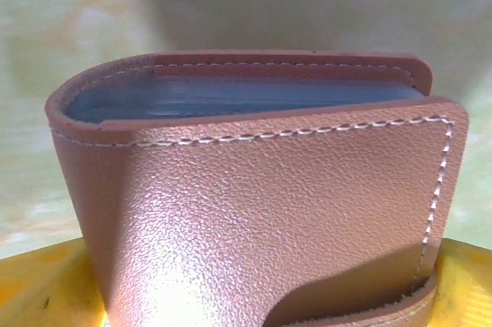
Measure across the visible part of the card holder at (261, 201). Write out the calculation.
Actual size ≈ 6.6 cm
Edge pixels: (72, 201), (451, 201)
Apparent size = 451 - 72 = 379 px
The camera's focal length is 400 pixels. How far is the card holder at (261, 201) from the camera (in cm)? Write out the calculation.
Distance from the camera = focal length × actual size / apparent size = 400 × 6.6 / 379 = 7.0 cm
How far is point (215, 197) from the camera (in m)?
0.062
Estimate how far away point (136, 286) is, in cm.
6.9
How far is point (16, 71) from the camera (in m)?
0.094
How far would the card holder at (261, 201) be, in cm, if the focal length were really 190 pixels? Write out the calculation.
Distance from the camera = focal length × actual size / apparent size = 190 × 6.6 / 379 = 3.3 cm
